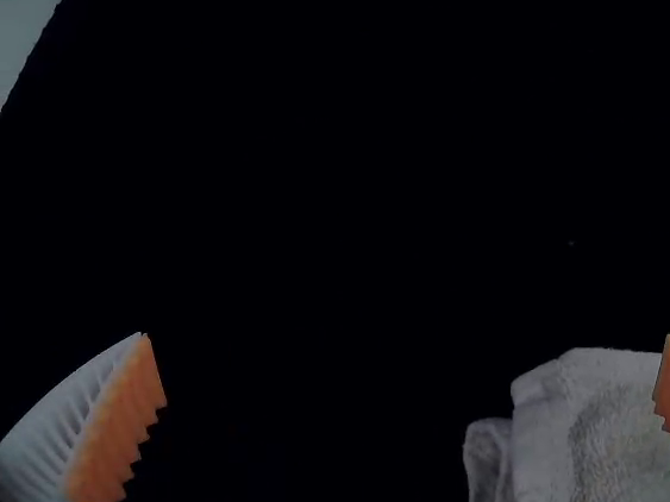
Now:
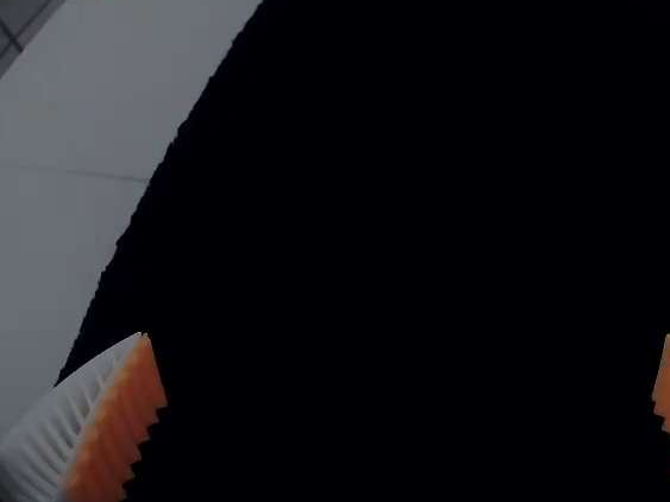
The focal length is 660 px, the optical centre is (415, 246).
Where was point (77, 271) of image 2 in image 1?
out of view
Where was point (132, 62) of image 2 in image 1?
out of view
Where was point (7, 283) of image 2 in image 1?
out of view
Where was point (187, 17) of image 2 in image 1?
out of view
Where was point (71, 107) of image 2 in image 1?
out of view
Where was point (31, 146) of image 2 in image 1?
out of view
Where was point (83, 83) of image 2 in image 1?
out of view
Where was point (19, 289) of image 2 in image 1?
out of view
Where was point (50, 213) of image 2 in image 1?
out of view
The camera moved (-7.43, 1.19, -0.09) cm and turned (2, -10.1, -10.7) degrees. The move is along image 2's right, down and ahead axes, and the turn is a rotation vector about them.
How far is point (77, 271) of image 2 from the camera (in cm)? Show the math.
Match in image 1: out of view, so can't triangulate
Depth ≈ 29.1 cm
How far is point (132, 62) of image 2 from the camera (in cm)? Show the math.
Match in image 1: out of view, so can't triangulate
Depth ≈ 38.7 cm
